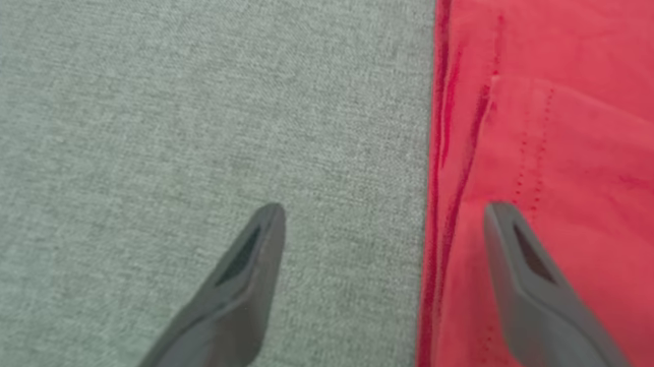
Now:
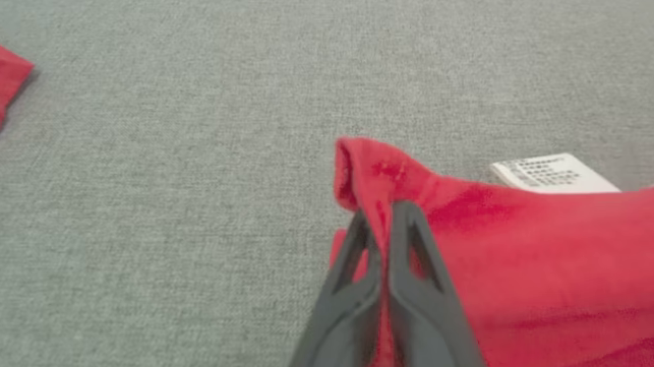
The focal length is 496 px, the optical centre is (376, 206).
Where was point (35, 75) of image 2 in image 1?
out of view
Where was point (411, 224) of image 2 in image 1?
on the gripper
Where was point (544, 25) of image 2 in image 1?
out of view
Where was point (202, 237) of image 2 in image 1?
out of view
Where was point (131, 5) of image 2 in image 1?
out of view
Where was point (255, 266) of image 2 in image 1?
out of view
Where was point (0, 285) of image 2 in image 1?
out of view
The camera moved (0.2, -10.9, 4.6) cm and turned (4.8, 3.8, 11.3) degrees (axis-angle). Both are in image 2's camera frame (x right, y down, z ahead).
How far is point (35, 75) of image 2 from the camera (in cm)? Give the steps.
Match in image 1: out of view, so can't triangulate
Depth by eye ≈ 20.8 cm
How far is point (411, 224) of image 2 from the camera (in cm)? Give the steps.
Match in image 1: it moves with the camera, so can't triangulate
Depth by eye ≈ 10.0 cm
